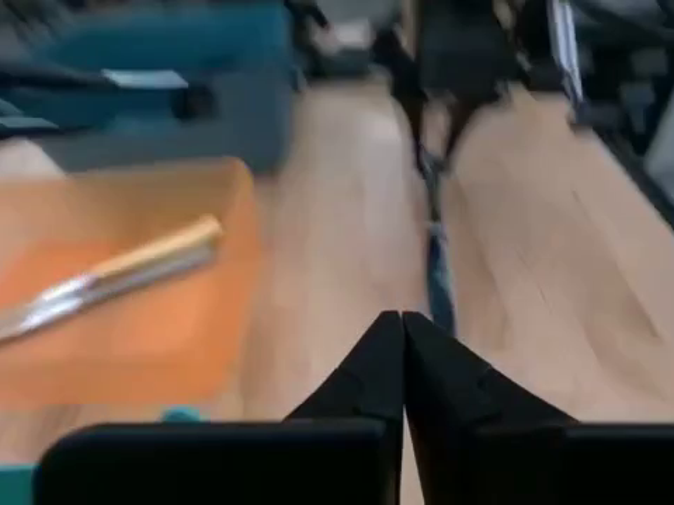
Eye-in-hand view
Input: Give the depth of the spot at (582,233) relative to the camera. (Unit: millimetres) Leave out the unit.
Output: 364
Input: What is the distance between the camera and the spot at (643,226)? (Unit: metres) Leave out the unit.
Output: 0.360
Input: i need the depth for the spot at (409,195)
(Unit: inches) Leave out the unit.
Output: 16.7
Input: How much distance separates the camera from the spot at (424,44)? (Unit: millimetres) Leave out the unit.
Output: 276
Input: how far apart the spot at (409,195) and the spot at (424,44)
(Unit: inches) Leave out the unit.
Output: 6.6
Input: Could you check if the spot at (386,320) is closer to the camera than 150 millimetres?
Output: Yep
